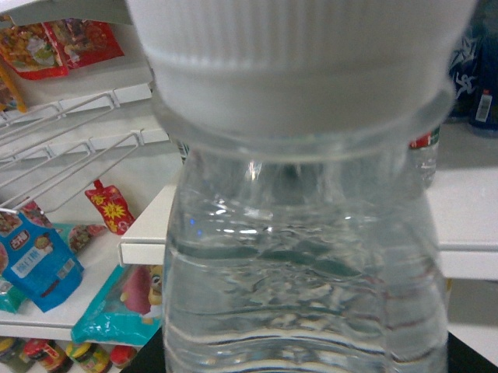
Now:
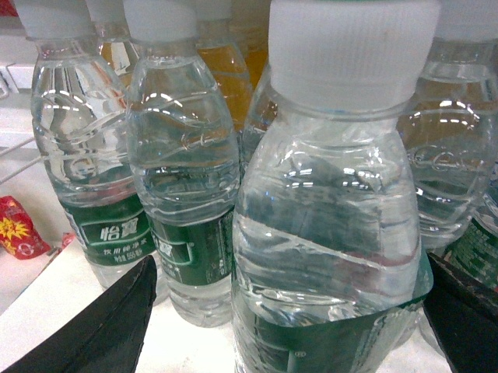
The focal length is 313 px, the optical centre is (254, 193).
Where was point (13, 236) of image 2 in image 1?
[115, 216]
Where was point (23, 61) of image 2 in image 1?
[118, 85]
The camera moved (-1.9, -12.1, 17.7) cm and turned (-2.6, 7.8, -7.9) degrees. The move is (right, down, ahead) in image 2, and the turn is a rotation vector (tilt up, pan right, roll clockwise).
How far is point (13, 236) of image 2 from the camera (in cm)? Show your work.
Same point in image 1: (115, 216)
Lens distortion: small
Corrected for the turn = (115, 216) rotated by (2.6, -7.8, 7.9) degrees = (60, 179)
Parallax in y = 179 − 236 = -57 px
Pixels from centre = 179 − 193 = -14 px
Depth = (focal length × move down − pixels from centre × move ahead) ÷ parallax = (313 × (-12.1) − (-14) × 17.7) ÷ (-57) = (-3787.3 − (-247.8)) ÷ (-57) = -3539.5 ÷ (-57) = 62.1 cm
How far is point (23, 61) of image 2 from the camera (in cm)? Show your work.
Same point in image 1: (118, 85)
Lens distortion: small
Corrected for the turn = (118, 85) rotated by (2.6, -7.8, 7.9) degrees = (80, 38)
Parallax in x = 80 − 23 = 57 px
Pixels from centre = 80 − 254 = -174 px
Depth = (focal length × move right − pixels from centre × move ahead) ÷ parallax = (313 × (-1.9) − (-174) × 17.7) ÷ 57 = (-594.7 − (-3079.8)) ÷ 57 = 2485.1 ÷ 57 = 43.6 cm
